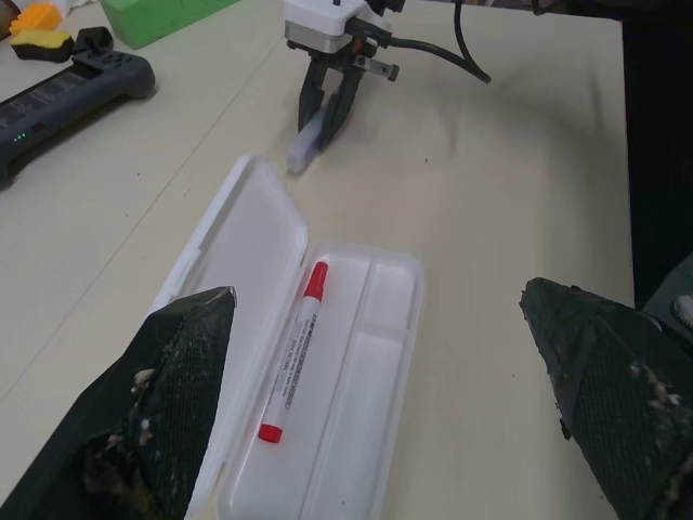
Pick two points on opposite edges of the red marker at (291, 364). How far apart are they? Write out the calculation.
Physical span: about 12.5 cm
Opposite edges: (267, 441), (325, 263)
Span in pixels = sqrt((325 - 267)^2 + (441 - 263)^2) = 187 px
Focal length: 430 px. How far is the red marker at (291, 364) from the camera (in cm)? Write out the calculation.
Depth = focal length * physical span / span in pixels = 430 * 12.5 / 187 = 28.7 cm
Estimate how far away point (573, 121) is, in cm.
40.4
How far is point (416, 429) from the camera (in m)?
0.250
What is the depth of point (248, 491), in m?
0.236
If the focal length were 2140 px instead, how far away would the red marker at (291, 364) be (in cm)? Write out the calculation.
Depth = focal length * physical span / span in pixels = 2140 * 12.5 / 187 = 143.0 cm
